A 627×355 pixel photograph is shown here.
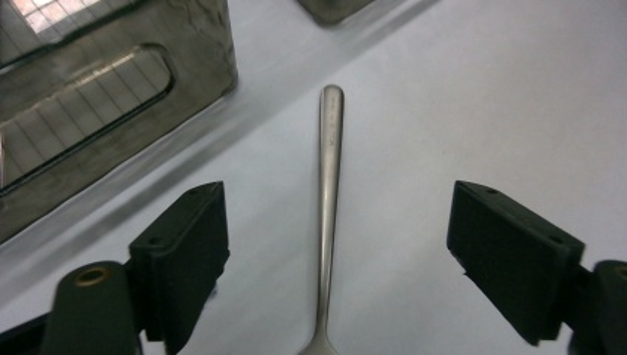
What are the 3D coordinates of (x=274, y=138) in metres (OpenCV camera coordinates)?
(-0.021, -0.021, 0.169)

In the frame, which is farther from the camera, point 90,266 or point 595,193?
point 595,193

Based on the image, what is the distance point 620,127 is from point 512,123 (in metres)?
0.07

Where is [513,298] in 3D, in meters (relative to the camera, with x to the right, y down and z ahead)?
(0.047, 0.028, 0.074)

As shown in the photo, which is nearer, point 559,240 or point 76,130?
point 559,240

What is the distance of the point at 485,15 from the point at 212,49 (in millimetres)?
184

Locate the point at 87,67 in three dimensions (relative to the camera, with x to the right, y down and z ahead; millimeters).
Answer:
(-70, -35, 99)

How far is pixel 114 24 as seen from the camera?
9.5 cm

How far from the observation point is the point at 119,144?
13.8 cm

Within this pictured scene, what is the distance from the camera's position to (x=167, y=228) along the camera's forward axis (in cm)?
7.0

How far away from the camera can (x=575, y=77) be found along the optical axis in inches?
8.07

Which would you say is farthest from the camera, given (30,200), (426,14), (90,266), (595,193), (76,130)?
(426,14)

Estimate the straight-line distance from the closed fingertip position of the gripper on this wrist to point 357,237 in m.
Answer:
0.05

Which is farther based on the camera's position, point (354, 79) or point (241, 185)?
point (354, 79)

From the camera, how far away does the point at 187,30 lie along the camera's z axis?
11.6cm

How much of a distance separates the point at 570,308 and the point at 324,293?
9.9 centimetres

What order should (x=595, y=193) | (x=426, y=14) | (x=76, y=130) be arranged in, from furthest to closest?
1. (x=426, y=14)
2. (x=595, y=193)
3. (x=76, y=130)

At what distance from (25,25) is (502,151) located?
0.27 metres

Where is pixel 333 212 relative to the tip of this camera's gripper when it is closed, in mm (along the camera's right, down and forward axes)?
(0, 10, 47)

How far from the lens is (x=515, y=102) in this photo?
0.636 ft

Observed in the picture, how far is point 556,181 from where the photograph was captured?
7.11 inches

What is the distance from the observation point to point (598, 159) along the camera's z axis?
0.19 metres

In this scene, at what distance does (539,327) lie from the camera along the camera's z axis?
0.07 meters

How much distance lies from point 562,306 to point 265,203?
0.394 ft

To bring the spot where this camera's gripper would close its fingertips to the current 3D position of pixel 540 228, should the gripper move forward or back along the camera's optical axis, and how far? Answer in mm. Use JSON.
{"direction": "back", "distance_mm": 45}

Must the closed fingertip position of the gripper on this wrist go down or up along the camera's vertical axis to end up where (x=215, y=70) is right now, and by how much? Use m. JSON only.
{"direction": "up", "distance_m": 0.057}

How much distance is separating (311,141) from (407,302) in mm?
93
